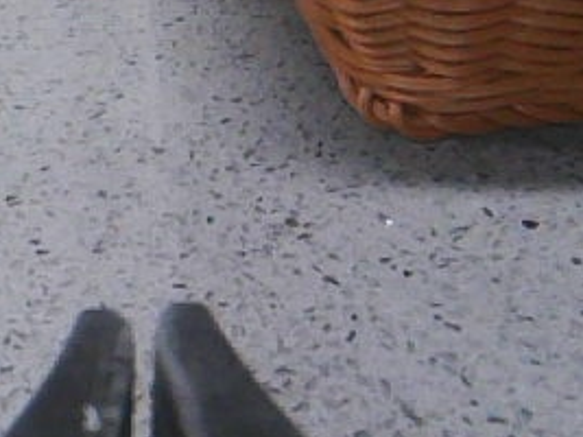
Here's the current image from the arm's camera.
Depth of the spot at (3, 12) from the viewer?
Roughly 262 millimeters.
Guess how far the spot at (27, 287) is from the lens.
Close to 188 millimeters.
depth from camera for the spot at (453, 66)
About 210 millimeters.
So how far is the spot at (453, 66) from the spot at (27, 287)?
The distance is about 90 millimeters.
